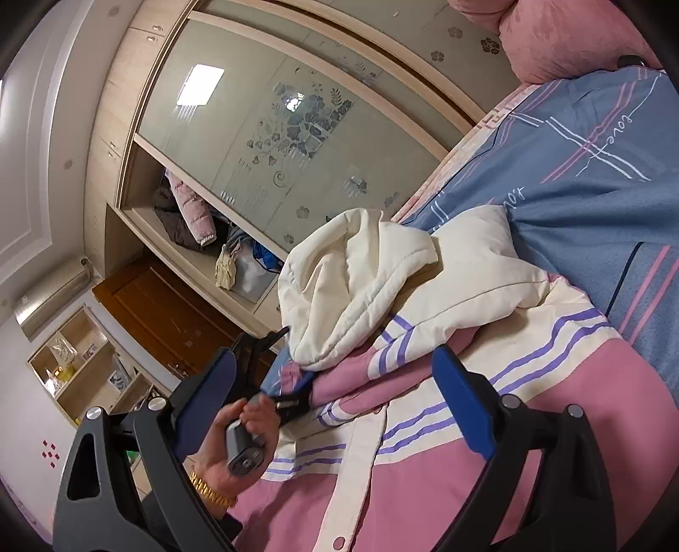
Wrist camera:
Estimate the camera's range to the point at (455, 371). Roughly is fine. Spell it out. Nine centimetres.
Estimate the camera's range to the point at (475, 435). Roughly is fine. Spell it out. Seven centimetres.
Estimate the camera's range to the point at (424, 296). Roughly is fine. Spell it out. Twenty-three centimetres.
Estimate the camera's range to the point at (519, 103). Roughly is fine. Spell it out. Forty-five centimetres.
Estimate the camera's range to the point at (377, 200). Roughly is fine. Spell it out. Ninety-eight centimetres.
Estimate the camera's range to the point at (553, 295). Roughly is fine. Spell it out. Fifteen centimetres.
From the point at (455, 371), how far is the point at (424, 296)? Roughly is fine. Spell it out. Fifteen centimetres.
